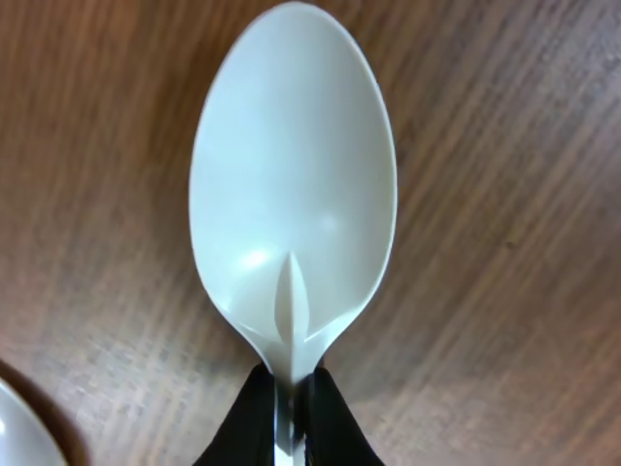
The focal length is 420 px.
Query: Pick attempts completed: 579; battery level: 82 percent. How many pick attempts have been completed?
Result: A total of 579 pick attempts have been completed.
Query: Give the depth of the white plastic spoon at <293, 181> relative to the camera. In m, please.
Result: 0.08
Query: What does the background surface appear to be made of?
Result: Wood, or a wood-look material.
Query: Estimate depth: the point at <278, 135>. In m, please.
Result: 0.08
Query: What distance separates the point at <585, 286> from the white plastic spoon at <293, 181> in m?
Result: 0.07
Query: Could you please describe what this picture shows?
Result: The picture shows a white spoon above a brown wood-grain surface, with dark gripper fingers at its handle and part of another white, rounded object at the lower left.
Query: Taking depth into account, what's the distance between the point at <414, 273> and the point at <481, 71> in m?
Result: 0.04
